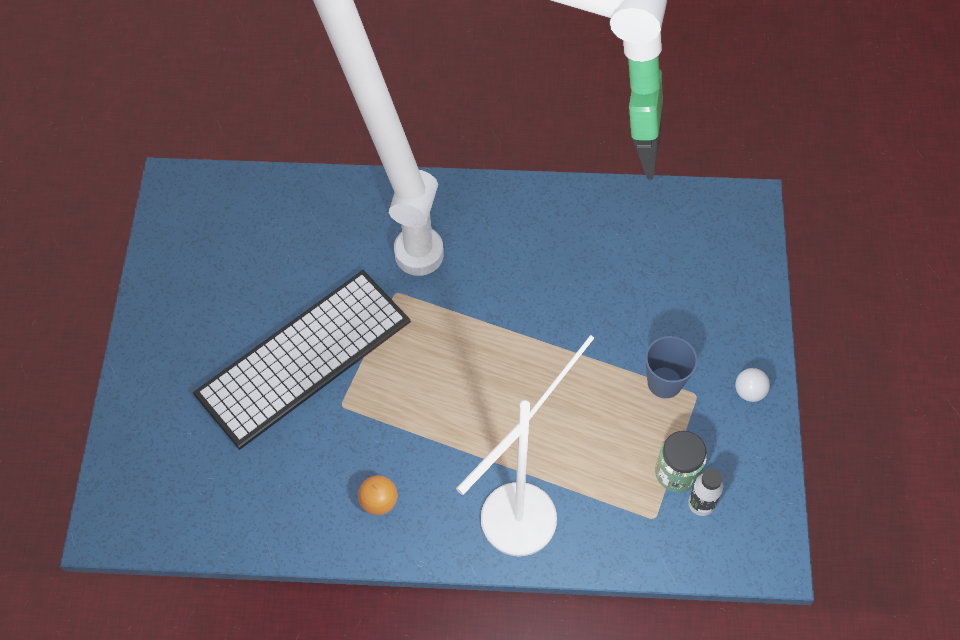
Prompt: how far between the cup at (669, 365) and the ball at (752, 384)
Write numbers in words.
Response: Fourteen centimetres.

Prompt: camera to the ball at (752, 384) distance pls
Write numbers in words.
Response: Two hundred two centimetres.

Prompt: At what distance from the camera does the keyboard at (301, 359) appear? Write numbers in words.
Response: Two hundred nine centimetres.

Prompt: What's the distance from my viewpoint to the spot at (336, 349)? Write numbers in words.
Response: Two hundred ten centimetres.

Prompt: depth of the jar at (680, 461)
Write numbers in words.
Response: One hundred ninety-one centimetres.

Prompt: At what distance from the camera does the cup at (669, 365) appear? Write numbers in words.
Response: Two hundred eight centimetres.

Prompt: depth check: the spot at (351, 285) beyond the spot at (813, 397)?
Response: No.

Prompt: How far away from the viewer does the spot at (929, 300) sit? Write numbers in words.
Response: Two hundred eighty-six centimetres.

